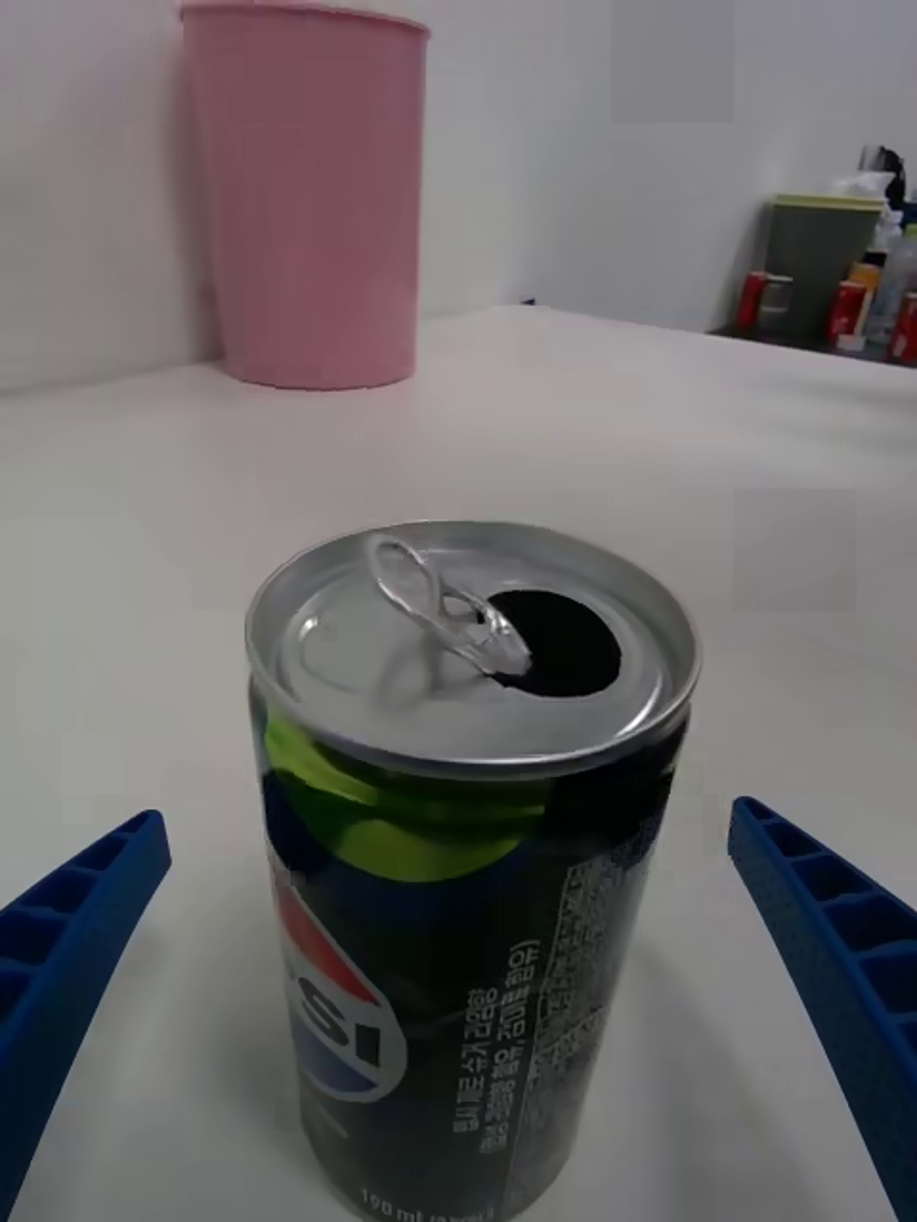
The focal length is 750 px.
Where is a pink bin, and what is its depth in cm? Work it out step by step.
Position in the image: (310, 146)
Edge pixels: (206, 191), (418, 199)
Size in the image = √((418 - 206)² + (199 - 191)²) = 212 px
Real size ≈ 14.6 cm
Distance from the camera = focal length × real size / size in the image = 750 × 14.6 / 212 = 51.7 cm
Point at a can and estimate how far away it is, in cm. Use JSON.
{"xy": [467, 791], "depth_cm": 7.0}
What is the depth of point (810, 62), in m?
1.294
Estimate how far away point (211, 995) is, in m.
0.156
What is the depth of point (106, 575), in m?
0.307
